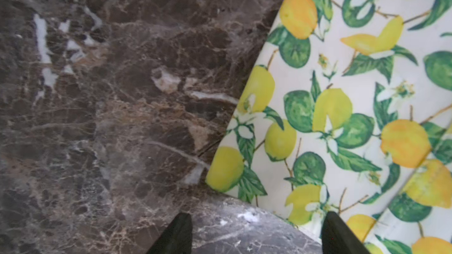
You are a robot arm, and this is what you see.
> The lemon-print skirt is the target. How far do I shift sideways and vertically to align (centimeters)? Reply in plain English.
Translate 7.6 centimetres to the right and 2.8 centimetres up.
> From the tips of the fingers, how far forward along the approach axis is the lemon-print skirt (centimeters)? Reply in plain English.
That'd be 3.5 centimetres.
